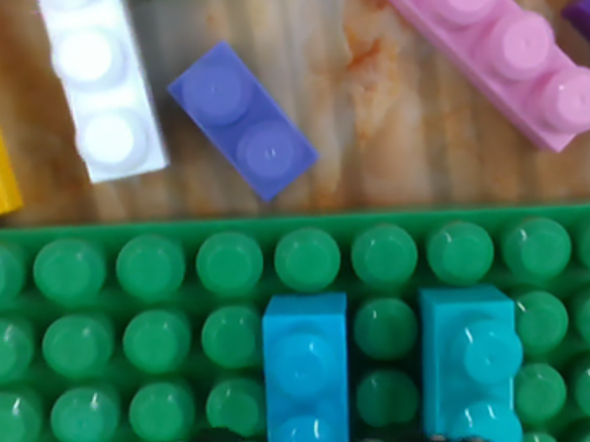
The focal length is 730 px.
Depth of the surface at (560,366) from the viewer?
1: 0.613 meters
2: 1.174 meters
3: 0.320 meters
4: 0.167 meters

3

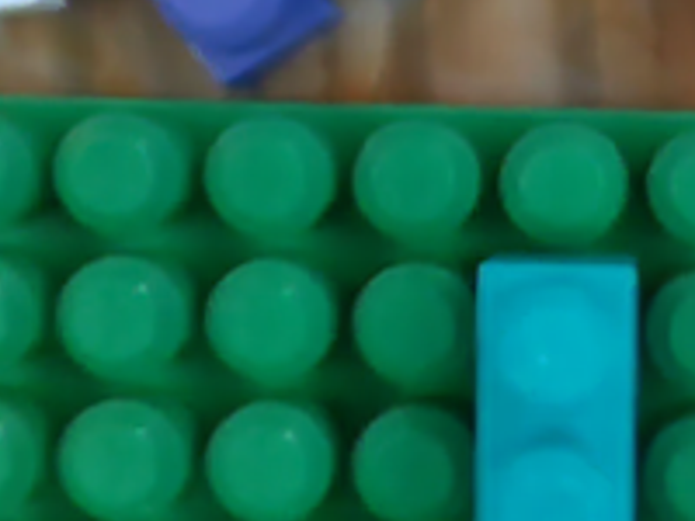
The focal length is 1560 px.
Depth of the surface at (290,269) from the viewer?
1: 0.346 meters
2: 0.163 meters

1

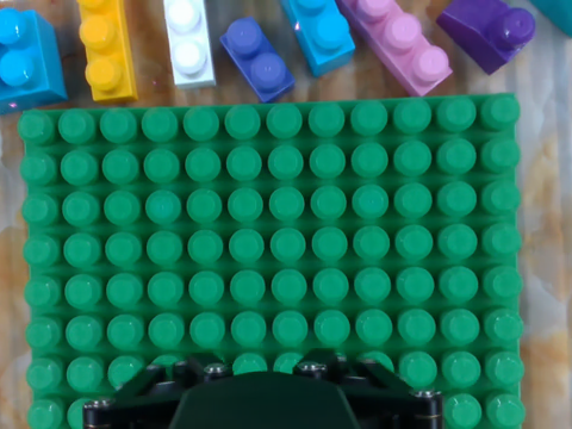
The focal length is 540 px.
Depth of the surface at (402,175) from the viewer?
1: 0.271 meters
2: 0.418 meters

2

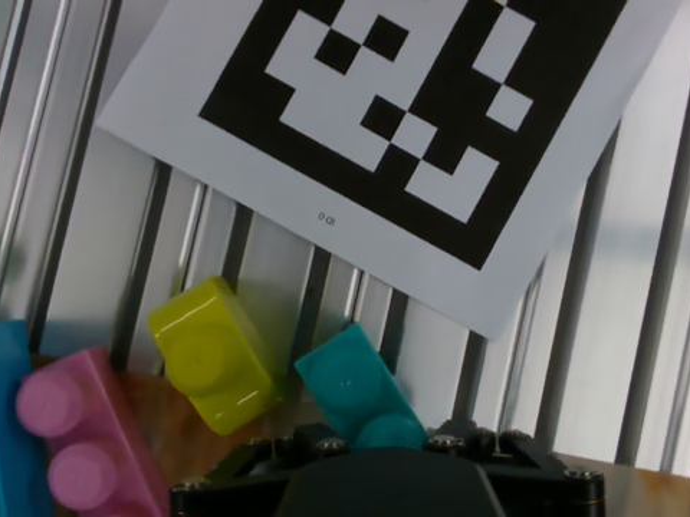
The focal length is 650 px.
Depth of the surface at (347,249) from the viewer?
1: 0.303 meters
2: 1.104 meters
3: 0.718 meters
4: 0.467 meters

1

